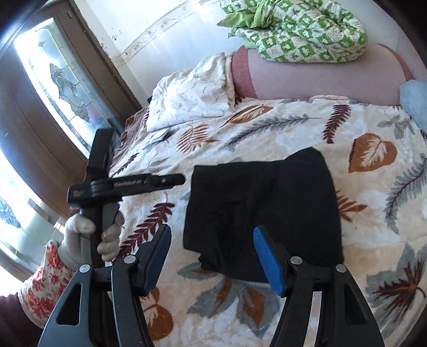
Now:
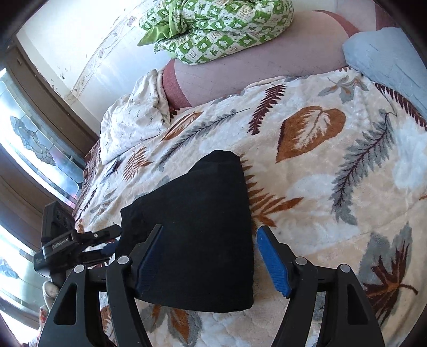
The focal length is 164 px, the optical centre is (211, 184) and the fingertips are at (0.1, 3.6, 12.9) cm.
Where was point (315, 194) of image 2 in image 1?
[375, 205]
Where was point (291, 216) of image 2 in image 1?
[361, 217]
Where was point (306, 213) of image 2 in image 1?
[369, 218]
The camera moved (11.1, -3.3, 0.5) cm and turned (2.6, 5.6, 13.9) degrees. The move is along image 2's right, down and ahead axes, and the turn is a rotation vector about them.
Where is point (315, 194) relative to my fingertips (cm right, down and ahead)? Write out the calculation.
Match in image 1: (375, 205)
Lens distortion: too large to triangulate
Estimated depth ≈ 17.4 cm
Right of the camera ≈ 13.0 cm
Down from the camera ≈ 1.3 cm
From the fingertips = (right, down, depth) - fingertips = (13.0, 1.3, 17.4) - (0.1, 3.6, 12.9) = (12.9, -2.3, 4.5) cm
Between the fingers? no
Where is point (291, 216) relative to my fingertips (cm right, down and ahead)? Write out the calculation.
Match in image 1: (361, 217)
Lens distortion: too large to triangulate
Estimated depth ≈ 17.3 cm
Right of the camera ≈ 9.5 cm
Down from the camera ≈ 3.8 cm
From the fingertips = (right, down, depth) - fingertips = (9.5, 3.8, 17.3) - (0.1, 3.6, 12.9) = (9.4, 0.2, 4.4) cm
Between the fingers? no
